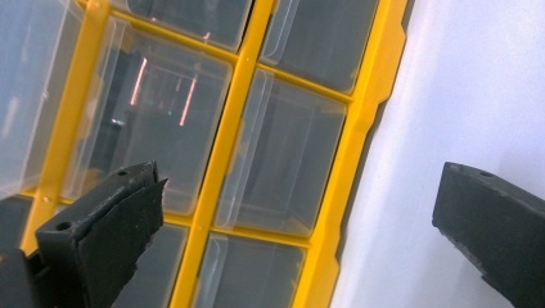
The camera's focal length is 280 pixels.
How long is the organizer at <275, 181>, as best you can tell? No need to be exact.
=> Looks like 111 mm.
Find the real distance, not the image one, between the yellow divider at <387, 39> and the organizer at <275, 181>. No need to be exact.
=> Approximately 139 mm.
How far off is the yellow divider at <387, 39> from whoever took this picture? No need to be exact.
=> Depth: 212 mm.
